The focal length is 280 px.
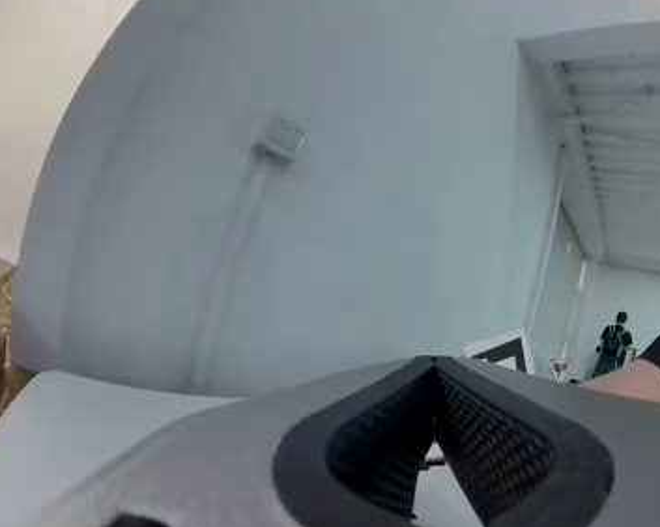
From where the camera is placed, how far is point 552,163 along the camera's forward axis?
1538 mm

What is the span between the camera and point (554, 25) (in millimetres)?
795

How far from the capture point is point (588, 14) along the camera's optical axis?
25.23 inches

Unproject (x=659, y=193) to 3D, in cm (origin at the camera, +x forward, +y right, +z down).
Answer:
(150.2, 322.5, -60.7)

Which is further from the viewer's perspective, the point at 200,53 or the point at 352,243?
the point at 352,243

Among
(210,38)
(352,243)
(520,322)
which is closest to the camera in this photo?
(210,38)

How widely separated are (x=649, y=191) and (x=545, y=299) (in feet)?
5.520

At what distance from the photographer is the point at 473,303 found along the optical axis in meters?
1.142

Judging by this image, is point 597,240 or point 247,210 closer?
point 247,210

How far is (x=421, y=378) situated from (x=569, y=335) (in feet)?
17.413

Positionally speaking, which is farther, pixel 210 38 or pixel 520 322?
pixel 520 322

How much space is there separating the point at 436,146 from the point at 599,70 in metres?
1.546

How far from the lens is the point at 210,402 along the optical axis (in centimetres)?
47.3

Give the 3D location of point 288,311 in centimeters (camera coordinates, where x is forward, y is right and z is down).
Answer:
(68.2, -9.5, 10.9)

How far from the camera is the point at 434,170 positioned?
0.843 metres

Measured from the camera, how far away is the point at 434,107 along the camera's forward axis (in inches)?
30.82

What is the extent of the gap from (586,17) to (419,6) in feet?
3.232

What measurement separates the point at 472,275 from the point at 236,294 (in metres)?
0.916

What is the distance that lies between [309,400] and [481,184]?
1.177m

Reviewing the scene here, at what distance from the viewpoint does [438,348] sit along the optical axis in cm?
103.8

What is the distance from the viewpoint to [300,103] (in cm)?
58.0

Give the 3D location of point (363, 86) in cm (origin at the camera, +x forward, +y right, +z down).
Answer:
(64.3, 6.2, -45.0)

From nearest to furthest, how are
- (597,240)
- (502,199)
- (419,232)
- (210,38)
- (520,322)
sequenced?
(210,38) → (419,232) → (502,199) → (520,322) → (597,240)
